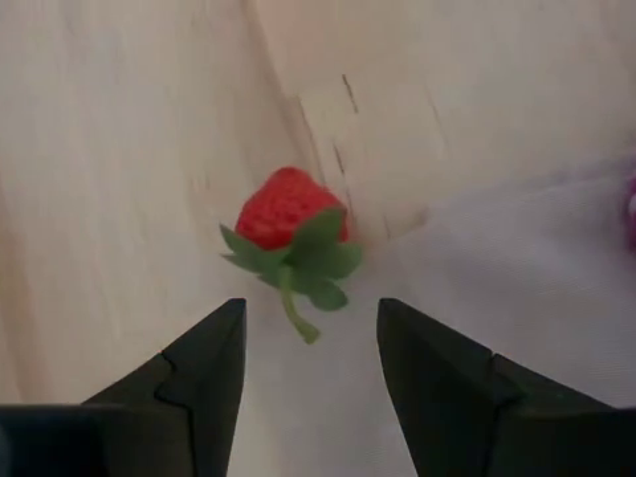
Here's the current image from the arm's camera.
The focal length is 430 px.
Looking at this image, is the red toy strawberry at pixel (284, 212) placed to the right or the left of the beige cloth at pixel (546, 305)?
A: right
B: left
Answer: B
gripper needs to close in on the red toy strawberry at pixel (284, 212) — up or down in the frame?
A: up
B: down
Answer: A
